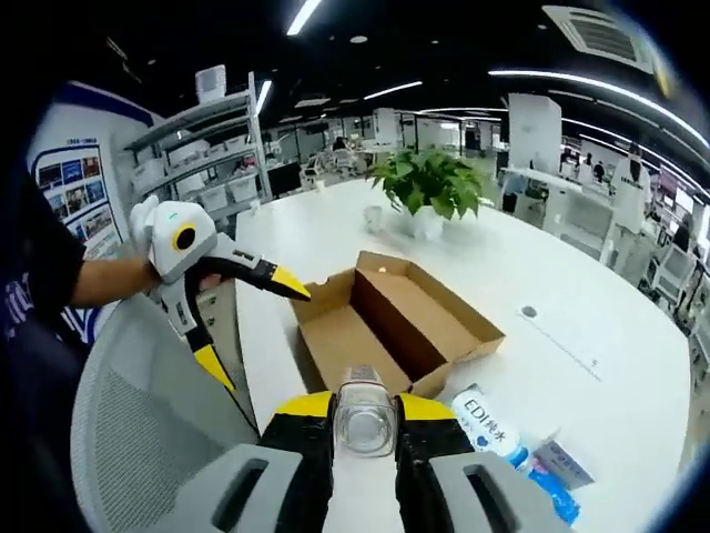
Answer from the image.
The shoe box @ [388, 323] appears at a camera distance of 0.41 meters.
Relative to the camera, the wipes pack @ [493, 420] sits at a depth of 0.23 meters.
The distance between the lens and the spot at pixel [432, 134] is 5.21 meters.
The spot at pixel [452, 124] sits 4.77 meters from the camera.
